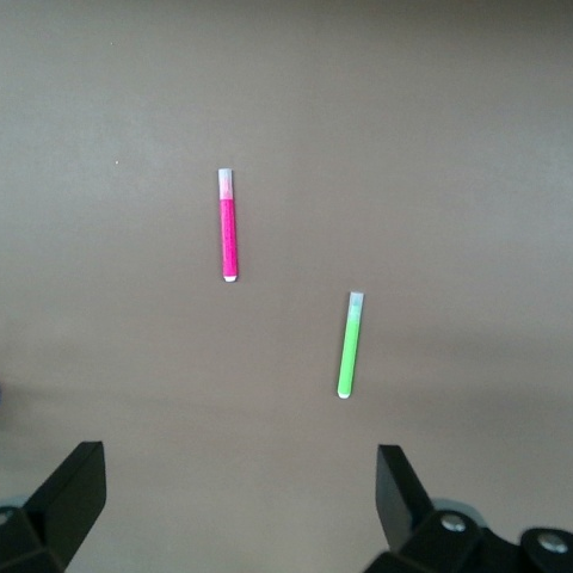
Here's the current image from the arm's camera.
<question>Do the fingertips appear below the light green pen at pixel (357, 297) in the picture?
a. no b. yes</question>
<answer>b</answer>
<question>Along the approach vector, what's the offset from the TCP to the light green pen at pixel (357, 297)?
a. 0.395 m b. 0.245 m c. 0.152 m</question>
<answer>a</answer>
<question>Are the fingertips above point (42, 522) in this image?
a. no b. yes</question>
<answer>b</answer>
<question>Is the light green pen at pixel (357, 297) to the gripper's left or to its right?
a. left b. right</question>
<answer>b</answer>
